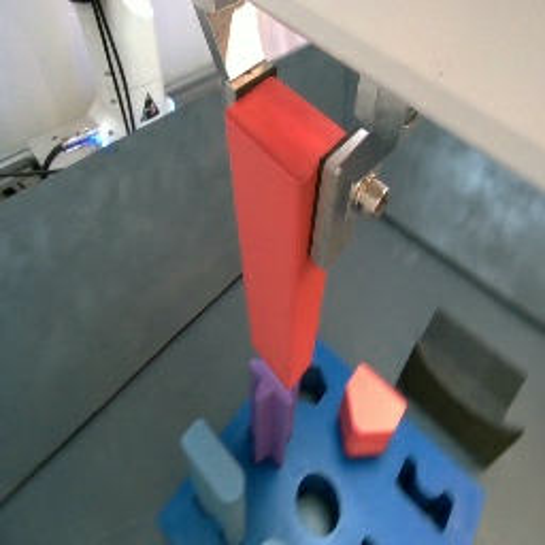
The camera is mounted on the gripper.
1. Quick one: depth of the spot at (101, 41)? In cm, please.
50cm
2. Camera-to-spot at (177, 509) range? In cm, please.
31cm
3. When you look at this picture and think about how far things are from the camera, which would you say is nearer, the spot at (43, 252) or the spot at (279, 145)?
The spot at (279, 145)
